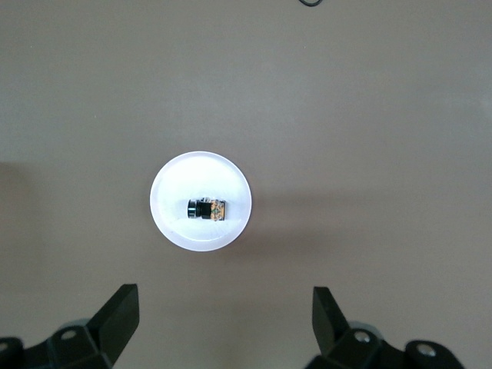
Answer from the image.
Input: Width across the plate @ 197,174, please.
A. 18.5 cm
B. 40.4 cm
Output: A. 18.5 cm
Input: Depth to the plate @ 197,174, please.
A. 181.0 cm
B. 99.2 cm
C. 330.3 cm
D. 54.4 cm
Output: D. 54.4 cm
